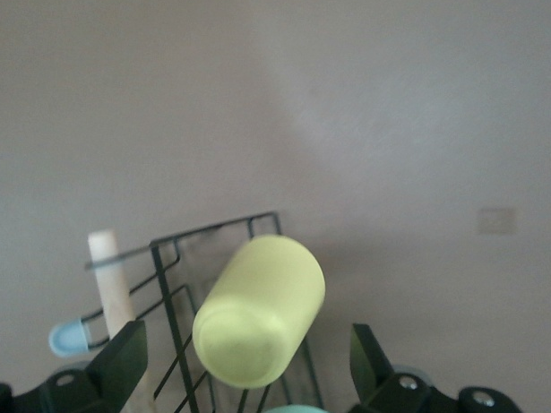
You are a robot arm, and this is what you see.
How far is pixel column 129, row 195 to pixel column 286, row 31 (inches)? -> 9.0 in
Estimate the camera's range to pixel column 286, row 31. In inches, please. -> 12.9 in
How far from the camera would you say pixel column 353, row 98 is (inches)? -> 12.6 in
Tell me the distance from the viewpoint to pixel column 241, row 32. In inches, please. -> 13.2 in
